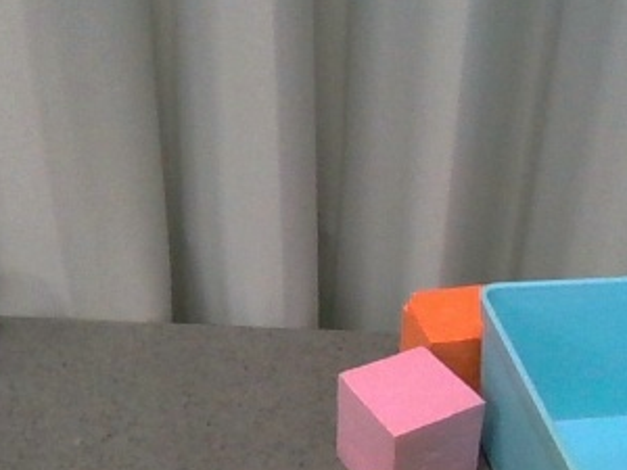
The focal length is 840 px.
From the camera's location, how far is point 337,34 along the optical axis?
56.4 centimetres

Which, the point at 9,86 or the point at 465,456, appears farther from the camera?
the point at 9,86

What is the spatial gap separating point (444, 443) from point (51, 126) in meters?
0.321

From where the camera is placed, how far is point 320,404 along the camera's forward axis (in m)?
0.530

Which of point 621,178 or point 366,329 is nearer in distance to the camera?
point 621,178

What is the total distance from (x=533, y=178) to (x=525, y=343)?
186 mm

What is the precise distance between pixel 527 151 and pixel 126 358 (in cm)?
32.8

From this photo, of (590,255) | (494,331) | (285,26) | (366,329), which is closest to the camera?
(494,331)

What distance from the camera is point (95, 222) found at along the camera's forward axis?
58.2 centimetres

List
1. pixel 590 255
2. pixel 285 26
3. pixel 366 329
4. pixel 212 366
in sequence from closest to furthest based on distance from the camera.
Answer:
1. pixel 285 26
2. pixel 212 366
3. pixel 590 255
4. pixel 366 329

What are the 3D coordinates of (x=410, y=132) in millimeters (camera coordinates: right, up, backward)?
(67, 69, -584)

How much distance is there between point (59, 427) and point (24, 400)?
0.040m

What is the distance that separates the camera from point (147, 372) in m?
0.561

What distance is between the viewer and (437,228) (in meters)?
0.598

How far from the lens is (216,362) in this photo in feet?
1.883

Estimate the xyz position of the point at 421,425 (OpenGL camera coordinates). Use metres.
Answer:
(0.055, -0.097, -0.419)

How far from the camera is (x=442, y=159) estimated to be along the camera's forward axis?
0.574 m

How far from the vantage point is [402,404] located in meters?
0.432

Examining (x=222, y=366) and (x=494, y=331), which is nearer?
(x=494, y=331)

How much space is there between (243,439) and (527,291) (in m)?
0.191

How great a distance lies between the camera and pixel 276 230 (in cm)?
58.6

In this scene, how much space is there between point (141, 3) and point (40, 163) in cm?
12.9

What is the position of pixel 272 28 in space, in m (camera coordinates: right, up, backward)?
(-0.025, 0.124, -0.518)
